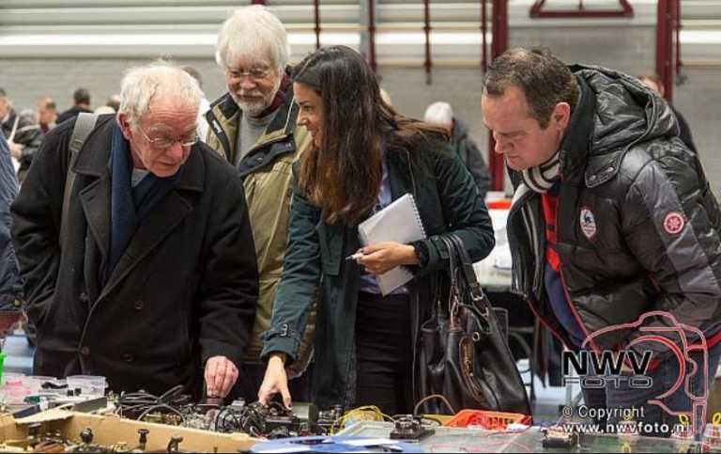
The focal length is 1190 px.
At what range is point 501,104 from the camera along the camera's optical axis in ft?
8.82

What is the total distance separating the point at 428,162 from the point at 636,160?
2.13ft

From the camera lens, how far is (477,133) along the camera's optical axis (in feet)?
37.3

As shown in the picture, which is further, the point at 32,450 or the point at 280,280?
the point at 280,280

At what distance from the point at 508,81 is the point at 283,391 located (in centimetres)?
89

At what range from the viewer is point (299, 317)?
10.0 ft

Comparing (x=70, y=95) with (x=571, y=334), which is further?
(x=70, y=95)

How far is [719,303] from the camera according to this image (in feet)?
8.57

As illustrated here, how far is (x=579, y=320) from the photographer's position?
282cm

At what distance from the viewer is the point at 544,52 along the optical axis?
2783 millimetres

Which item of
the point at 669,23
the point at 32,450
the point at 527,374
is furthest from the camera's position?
the point at 669,23

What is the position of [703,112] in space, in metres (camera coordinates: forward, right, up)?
(10.68, 3.08, 1.03)

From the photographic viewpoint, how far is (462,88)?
444 inches

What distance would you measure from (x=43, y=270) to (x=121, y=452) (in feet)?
3.27

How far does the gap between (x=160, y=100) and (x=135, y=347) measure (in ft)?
2.09

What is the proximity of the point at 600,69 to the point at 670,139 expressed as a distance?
292 millimetres

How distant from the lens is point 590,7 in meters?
10.8

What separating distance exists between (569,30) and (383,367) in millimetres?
8241

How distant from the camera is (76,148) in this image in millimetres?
3105

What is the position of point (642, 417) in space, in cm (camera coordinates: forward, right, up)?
(251, 60, -40)

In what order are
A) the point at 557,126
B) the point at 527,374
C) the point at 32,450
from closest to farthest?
the point at 32,450 < the point at 557,126 < the point at 527,374

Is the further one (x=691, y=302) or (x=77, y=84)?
(x=77, y=84)

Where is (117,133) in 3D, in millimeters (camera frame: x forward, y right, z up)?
(3076, -628, 240)
